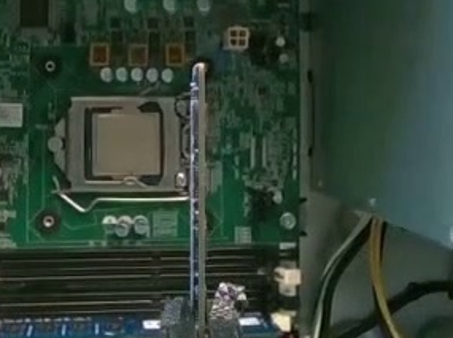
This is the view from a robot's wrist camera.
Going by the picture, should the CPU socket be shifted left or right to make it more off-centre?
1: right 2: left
2

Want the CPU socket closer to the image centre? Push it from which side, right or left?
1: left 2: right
1

